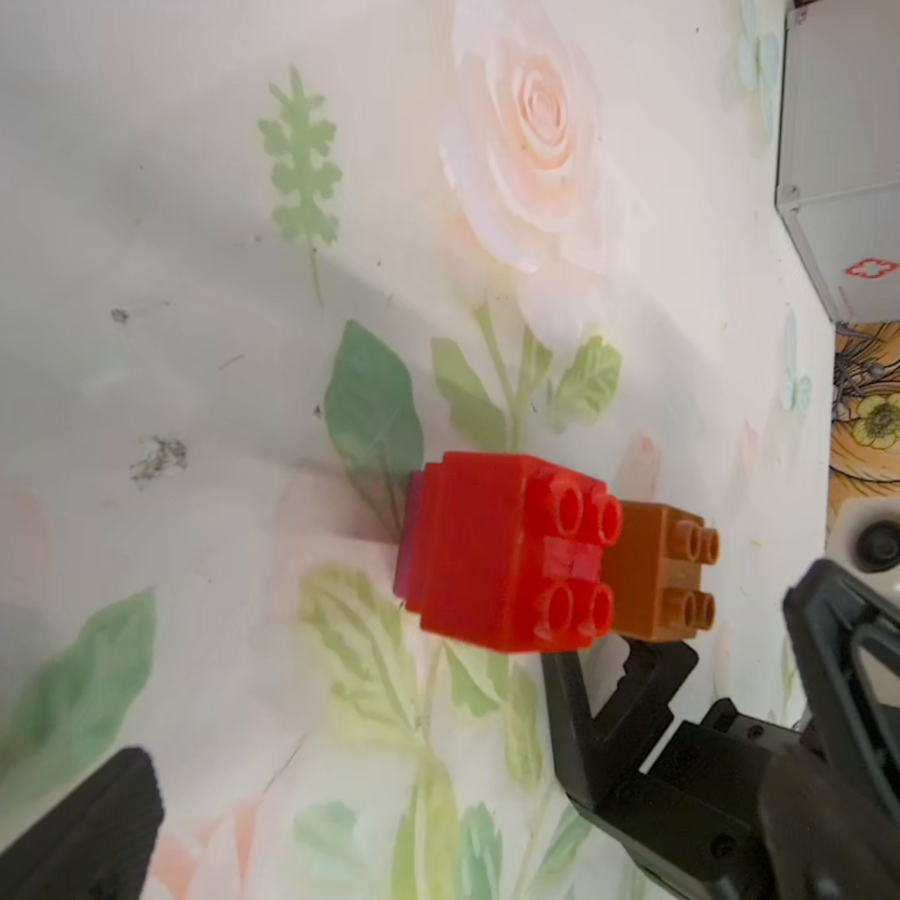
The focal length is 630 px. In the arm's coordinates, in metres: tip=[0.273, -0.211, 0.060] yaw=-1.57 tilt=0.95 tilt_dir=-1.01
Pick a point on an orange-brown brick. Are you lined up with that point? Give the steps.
Orange-brown brick: at (660, 572)
Where the gripper would land if lowered straight down: (256, 682)
Gap right in the picture ≈ 0.086 m
Gap up in the picture ≈ 0.014 m
Picture right, in the arm's axes = (cos(yaw), sin(yaw)) = (cos(-1.57), sin(-1.57)) = (0.001, -1.000)
Picture up, in the arm's axes = (-sin(yaw), cos(yaw)) = (1.000, 0.001)
Move = gap right × picture right + gap up × picture up = 0.086 × (0.001, -1.000) + 0.014 × (1.000, 0.001) = (0.014, -0.086) m
New position = tip + move = (0.273, -0.211) + (0.014, -0.086) = (0.287, -0.297) m
Length of the move = √(0.014² + (-0.086)²) = 0.087 m
Lined up (within 0.02 m)? 0.087 ≥ 0.02, so no
